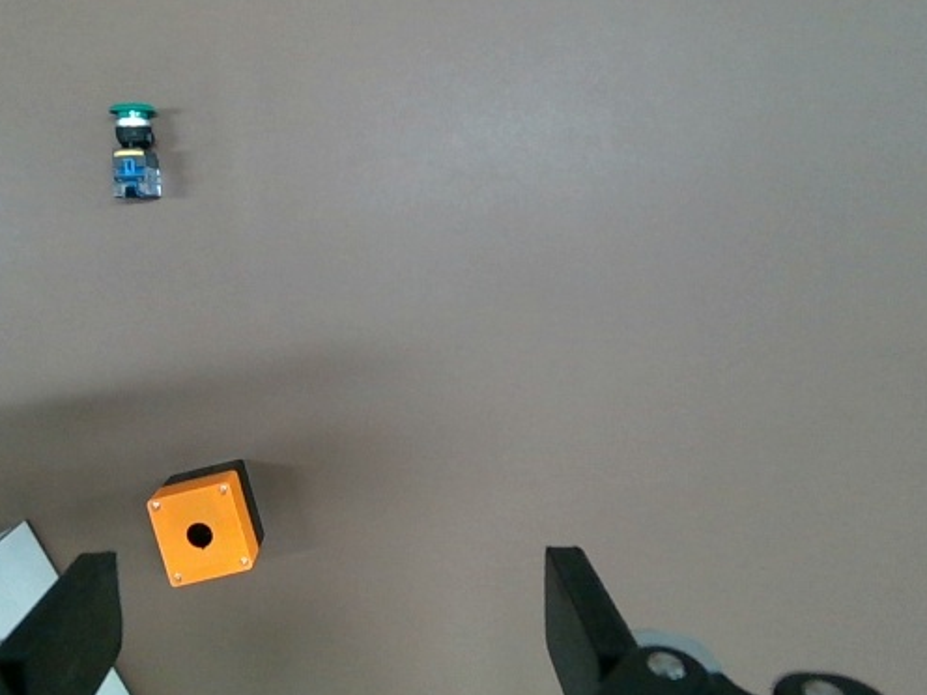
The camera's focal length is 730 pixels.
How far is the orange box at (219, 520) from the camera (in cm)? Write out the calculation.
Real size ≈ 8.6 cm
Edge pixels: (155, 538), (256, 510)
Apparent size = √((256 - 155)² + (538 - 510)²) = 105 px
Distance = focal length × real size / apparent size = 730 × 8.6 / 105 = 59.8 cm
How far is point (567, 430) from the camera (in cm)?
65.1
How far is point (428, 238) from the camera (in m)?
0.64
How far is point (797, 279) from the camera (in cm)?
63.5
